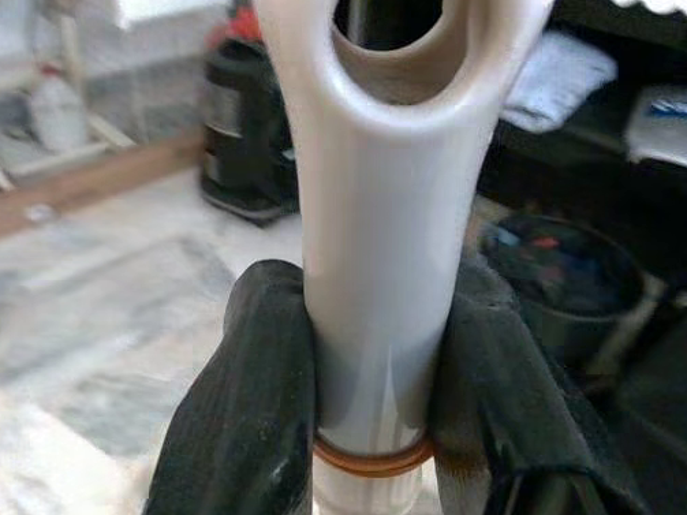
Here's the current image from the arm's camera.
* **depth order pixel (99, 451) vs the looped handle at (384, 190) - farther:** Pixel (99, 451)
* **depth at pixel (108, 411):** 96.1 centimetres
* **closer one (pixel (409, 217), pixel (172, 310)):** Pixel (409, 217)
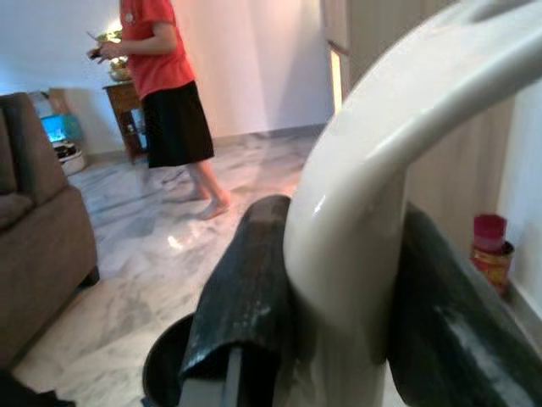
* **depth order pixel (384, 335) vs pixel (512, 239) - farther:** Pixel (512, 239)
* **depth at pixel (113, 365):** 107.9 centimetres
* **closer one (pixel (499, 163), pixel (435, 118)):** Pixel (435, 118)
